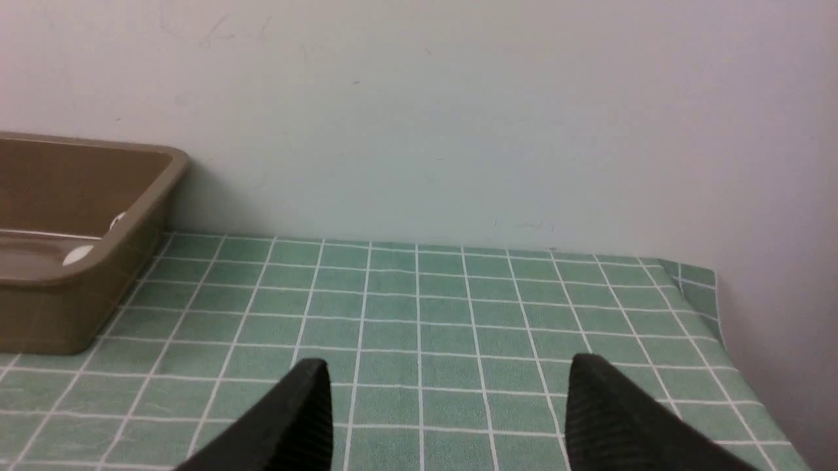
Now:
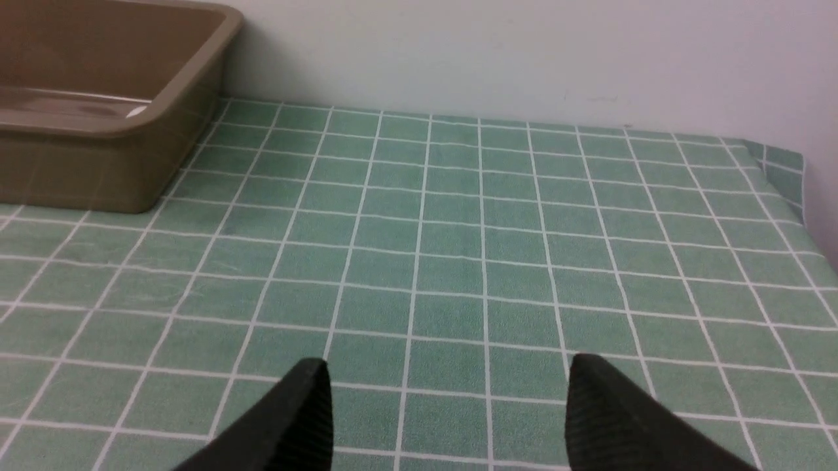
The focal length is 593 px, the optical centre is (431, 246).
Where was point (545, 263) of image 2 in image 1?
[479, 388]
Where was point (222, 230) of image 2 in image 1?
[157, 369]
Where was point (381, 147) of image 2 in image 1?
[322, 276]
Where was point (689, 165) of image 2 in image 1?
[611, 285]
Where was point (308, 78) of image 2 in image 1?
[252, 211]
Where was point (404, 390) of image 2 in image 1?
out of view
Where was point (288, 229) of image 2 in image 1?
[224, 365]
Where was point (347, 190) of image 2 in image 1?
[287, 321]
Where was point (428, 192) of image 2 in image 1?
[367, 320]
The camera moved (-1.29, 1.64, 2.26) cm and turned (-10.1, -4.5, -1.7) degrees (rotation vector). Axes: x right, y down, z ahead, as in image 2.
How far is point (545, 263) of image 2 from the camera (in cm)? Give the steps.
In image 1: (479, 388)
Lens distortion: small
Corrected for the turn = (479, 388) rotated by (10.1, 4.5, 1.7) degrees = (522, 284)
Parallax in x = 522 − 545 = -23 px
Pixels from centre = 522 − 431 = 91 px
Depth = (focal length × move right − pixels from centre × move ahead) ÷ parallax = (593 × (-1.29) − 91 × 2.26) ÷ (-23) = (-764.97 − 205.66) ÷ (-23) = -970.63 ÷ (-23) = 42.2 cm
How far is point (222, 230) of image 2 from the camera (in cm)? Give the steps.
In image 1: (157, 369)
Lens distortion: small
Corrected for the turn = (157, 369) rotated by (10.1, 4.5, 1.7) degrees = (214, 253)
Parallax in y = 253 − 230 = 23 px
Pixels from centre = 253 − 246 = 7 px
Depth = (focal length × move down − pixels from centre × move ahead) ÷ parallax = (593 × 1.64 − 7 × 2.26) ÷ 23 = (972.52 − 15.82) ÷ 23 = 956.7 ÷ 23 = 41.6 cm
